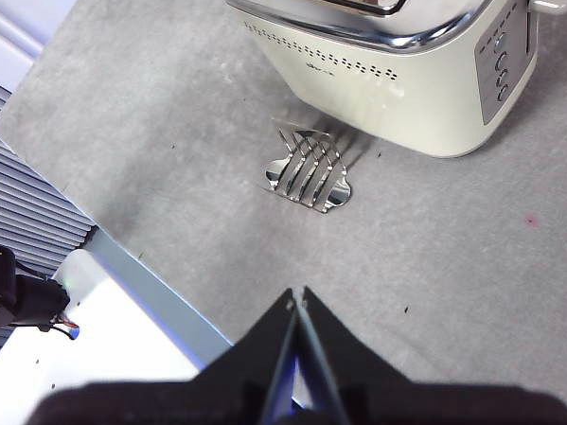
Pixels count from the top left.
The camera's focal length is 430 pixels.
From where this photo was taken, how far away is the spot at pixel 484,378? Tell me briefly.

343 millimeters or so.

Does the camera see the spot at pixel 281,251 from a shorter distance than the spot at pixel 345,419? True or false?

false

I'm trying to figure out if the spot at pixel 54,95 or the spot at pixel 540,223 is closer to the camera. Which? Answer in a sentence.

I'd say the spot at pixel 540,223.

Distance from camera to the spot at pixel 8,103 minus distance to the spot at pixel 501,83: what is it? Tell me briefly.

533 millimeters more distance.

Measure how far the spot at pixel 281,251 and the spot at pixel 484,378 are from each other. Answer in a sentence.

That's roughly 229 millimeters.

